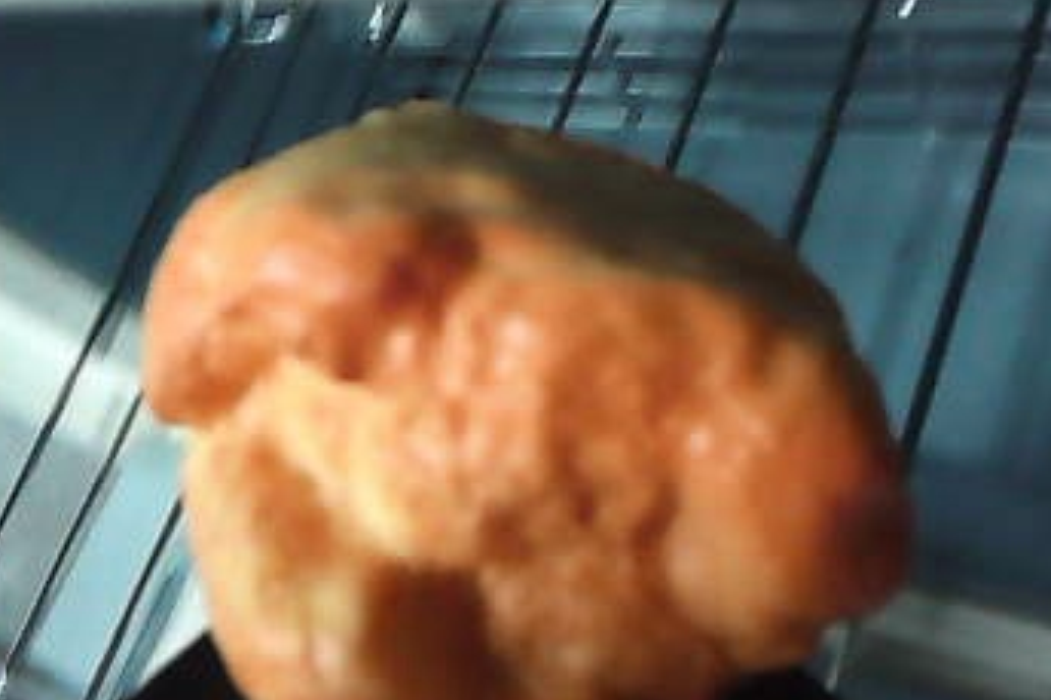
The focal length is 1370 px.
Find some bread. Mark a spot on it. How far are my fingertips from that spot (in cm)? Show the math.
Where the fingertips would meet: pixel (481, 589), depth ≈ 12.3 cm
Bread: pixel (511, 450), depth ≈ 7.8 cm
Forward = object depth − fingertip depth = 7.8 − 12.3 = -4.5 cm
Right of the fingertips ≈ 0.1 cm
Down from the fingertips ≈ -1.9 cm
Distance = √(forward² + right² + down²) = √((-4.5)² + 0.1² + (-1.9)²) = 4.9 cm
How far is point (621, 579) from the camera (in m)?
0.079
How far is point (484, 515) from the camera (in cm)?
7.8
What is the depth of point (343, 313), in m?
0.080
